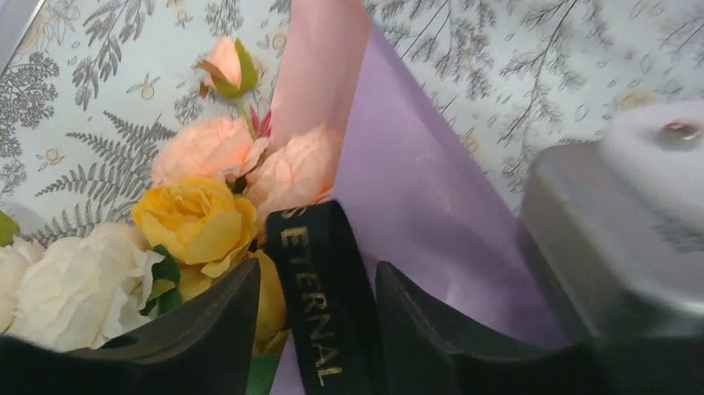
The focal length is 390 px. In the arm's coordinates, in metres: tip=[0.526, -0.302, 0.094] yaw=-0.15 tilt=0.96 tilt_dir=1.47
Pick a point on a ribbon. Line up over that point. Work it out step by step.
Ribbon: pixel (316, 296)
Spot straight below the gripper: (320, 267)
Gap right in the image ≈ 0.000 m
Gap up in the image ≈ -0.010 m
Image right, in the arm's axes = (cos(yaw), sin(yaw)) = (cos(-0.15), sin(-0.15)) = (0.989, -0.149)
Image up, in the arm's axes = (-sin(yaw), cos(yaw)) = (0.149, 0.989)
Move = gap right × image right + gap up × image up = 0.000 × (0.989, -0.149) + (-0.010) × (0.149, 0.989) = (-0.001, -0.010) m
Goal = tip + move = (0.526, -0.302) + (-0.001, -0.010) = (0.525, -0.312) m
Length of the move = √((-0.001)² + (-0.010)²) = 0.010 m
Lined up before the move (within 0.02 m)? 0.010 < 0.02, so yes
